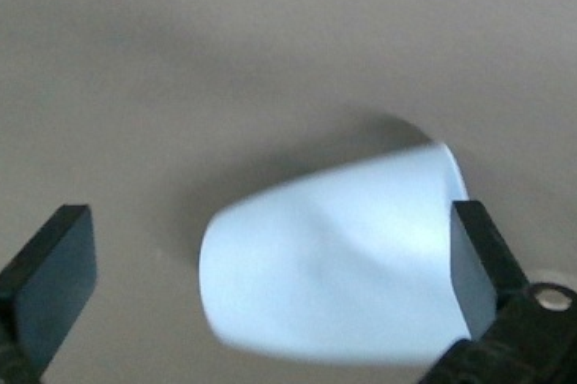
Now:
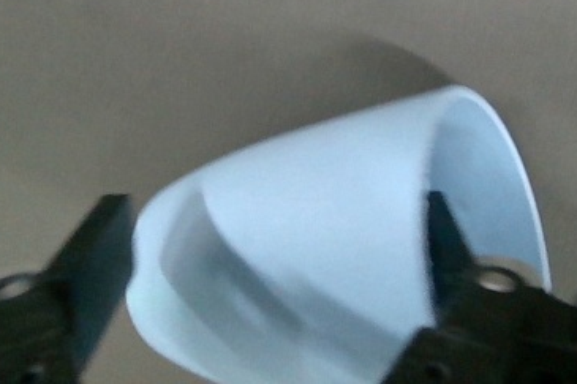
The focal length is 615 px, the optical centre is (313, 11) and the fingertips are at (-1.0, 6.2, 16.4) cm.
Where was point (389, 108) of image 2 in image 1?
[391, 158]
